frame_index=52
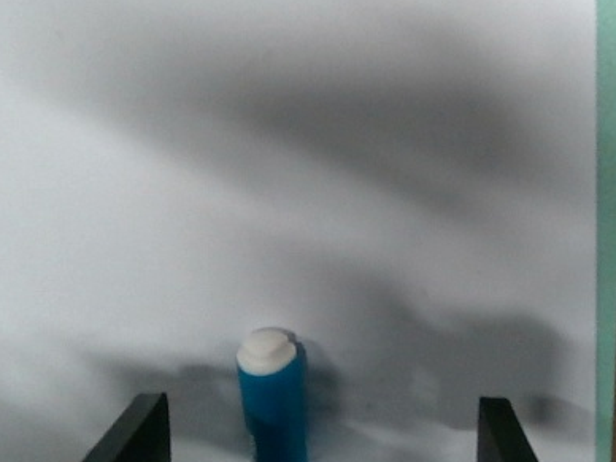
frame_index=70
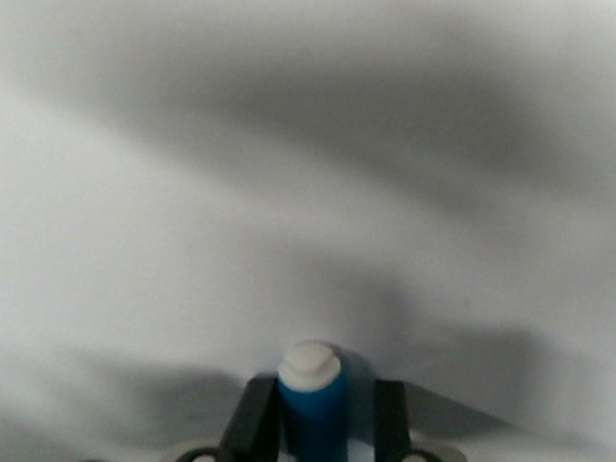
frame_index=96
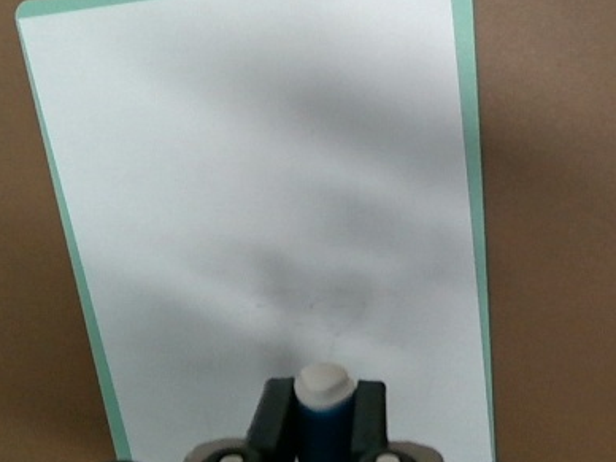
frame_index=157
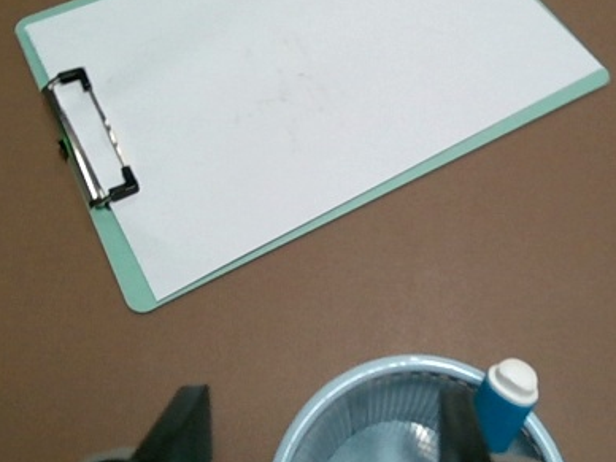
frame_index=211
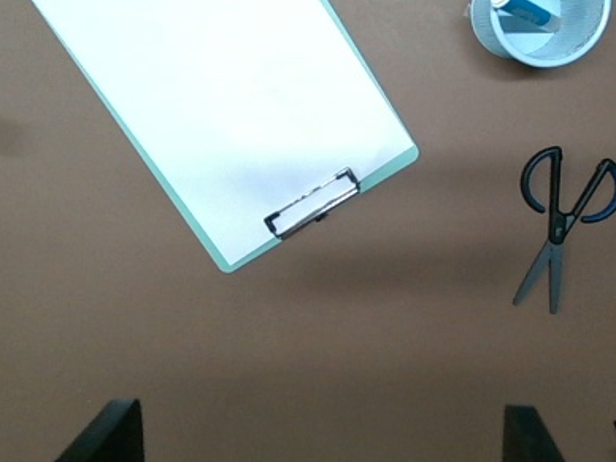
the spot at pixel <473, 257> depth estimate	22.9in
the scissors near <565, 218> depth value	22.0in
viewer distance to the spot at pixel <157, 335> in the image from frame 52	6.8in
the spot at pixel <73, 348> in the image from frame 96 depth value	14.4in
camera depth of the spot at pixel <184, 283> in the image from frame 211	24.2in
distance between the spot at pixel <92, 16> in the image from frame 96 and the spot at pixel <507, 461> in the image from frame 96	13.0in
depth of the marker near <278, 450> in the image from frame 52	6.5in
